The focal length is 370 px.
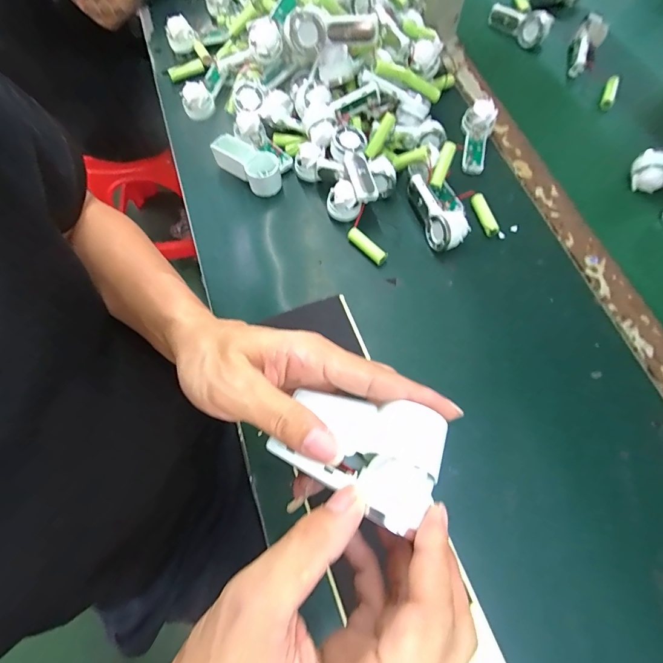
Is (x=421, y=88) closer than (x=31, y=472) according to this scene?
No

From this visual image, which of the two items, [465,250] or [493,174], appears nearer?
[465,250]

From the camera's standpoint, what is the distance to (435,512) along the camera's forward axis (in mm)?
176

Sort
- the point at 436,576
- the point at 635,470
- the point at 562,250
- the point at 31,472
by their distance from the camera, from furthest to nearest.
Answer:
the point at 562,250 > the point at 635,470 > the point at 31,472 > the point at 436,576

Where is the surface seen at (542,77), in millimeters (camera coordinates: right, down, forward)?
(343, -413, 610)

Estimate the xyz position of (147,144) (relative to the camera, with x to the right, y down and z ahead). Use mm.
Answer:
(-432, -441, 882)

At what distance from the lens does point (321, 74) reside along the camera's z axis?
452 mm

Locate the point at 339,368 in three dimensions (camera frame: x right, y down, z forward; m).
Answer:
(0.004, 0.020, 0.204)

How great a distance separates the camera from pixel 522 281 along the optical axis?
424 millimetres

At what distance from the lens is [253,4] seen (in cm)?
54.0

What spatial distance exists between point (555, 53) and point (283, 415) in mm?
767

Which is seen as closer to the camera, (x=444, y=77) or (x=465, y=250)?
(x=465, y=250)

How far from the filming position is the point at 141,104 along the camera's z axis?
84.5 centimetres

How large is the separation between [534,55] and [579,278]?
42.5 centimetres

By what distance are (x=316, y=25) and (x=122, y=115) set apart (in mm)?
645

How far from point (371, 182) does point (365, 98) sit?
4.55 inches

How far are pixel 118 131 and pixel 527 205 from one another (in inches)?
34.87

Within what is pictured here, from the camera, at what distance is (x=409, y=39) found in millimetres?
457

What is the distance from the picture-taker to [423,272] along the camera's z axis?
428 millimetres

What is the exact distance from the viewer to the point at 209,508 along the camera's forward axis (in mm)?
447

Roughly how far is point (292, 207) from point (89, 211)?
221 millimetres

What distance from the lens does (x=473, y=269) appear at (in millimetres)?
431

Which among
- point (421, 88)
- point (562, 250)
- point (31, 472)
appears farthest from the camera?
point (421, 88)
